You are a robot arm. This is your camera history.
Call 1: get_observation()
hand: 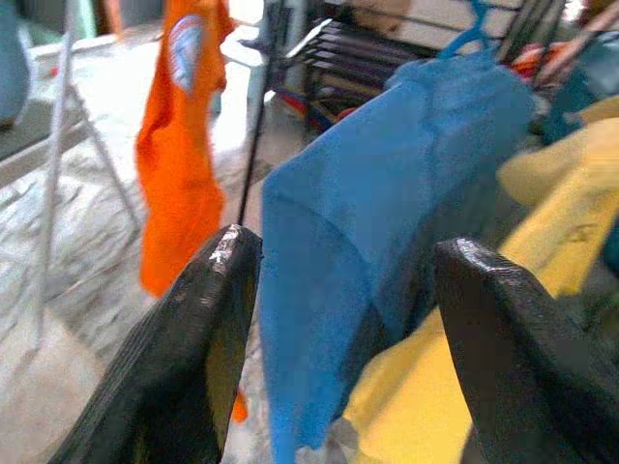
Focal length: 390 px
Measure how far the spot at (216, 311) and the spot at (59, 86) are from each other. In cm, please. 85.2
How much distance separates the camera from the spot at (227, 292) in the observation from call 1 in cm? 6.9
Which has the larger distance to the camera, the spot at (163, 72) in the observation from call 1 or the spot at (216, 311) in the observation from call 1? spot at (163, 72) in the observation from call 1
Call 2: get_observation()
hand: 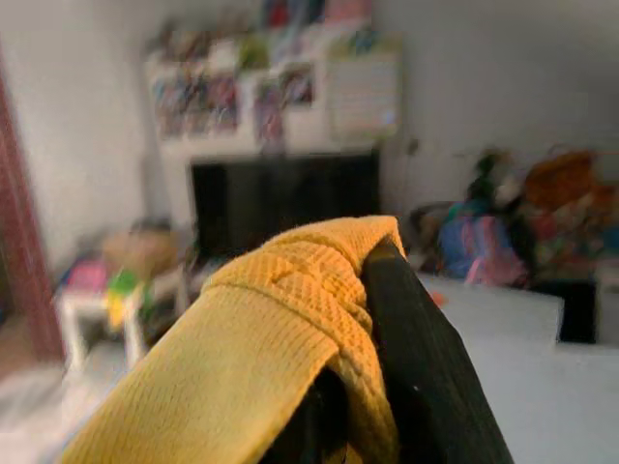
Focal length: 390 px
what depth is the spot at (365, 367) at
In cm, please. 6.0
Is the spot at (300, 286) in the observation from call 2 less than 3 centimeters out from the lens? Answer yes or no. no
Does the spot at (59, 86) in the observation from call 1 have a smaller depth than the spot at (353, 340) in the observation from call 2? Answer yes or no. no
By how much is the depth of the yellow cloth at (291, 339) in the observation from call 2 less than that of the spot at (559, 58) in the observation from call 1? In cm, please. 96.6
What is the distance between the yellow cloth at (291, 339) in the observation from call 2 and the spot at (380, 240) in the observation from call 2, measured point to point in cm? 3.0
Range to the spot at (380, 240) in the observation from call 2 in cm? 7.9
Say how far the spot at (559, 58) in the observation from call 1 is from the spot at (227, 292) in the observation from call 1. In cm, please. 124.9
